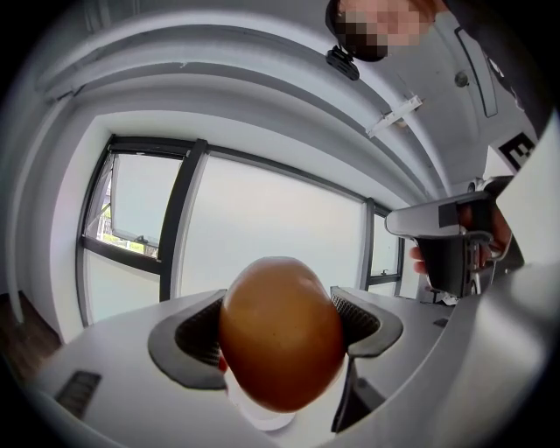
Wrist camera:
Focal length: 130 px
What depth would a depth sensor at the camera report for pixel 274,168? 94.5 cm.
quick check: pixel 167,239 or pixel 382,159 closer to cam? Pixel 167,239.
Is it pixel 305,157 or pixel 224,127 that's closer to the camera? Pixel 224,127.
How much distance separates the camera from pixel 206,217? 79.4 cm.
